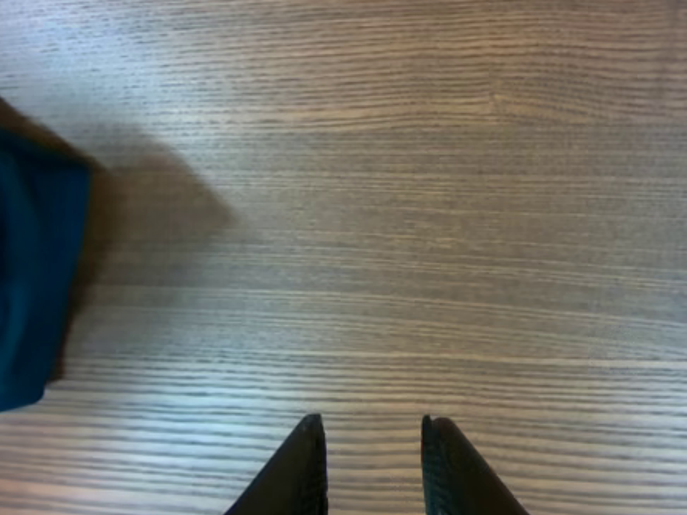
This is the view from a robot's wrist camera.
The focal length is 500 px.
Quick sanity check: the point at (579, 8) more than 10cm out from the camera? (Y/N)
Y
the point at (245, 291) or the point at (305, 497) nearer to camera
The point at (305, 497)
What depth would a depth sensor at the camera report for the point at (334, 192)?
25.6cm
